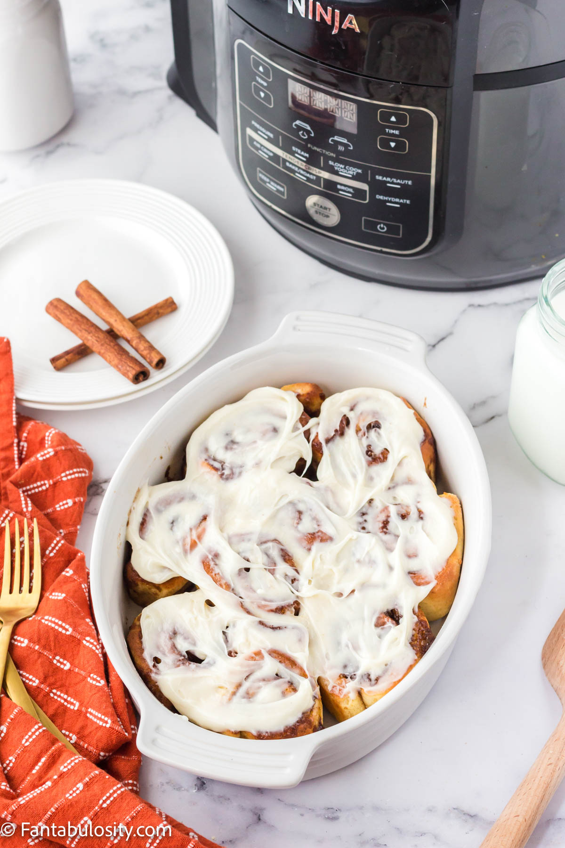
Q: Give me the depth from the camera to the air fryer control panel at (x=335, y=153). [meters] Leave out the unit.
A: 0.825
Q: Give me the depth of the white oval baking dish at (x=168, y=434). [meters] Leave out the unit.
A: 0.787
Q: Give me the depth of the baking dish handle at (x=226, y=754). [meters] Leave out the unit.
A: 0.670
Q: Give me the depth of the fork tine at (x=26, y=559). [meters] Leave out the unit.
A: 0.792
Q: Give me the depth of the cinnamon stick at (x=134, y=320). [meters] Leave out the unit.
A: 0.915
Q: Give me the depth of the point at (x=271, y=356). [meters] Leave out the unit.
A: 0.806
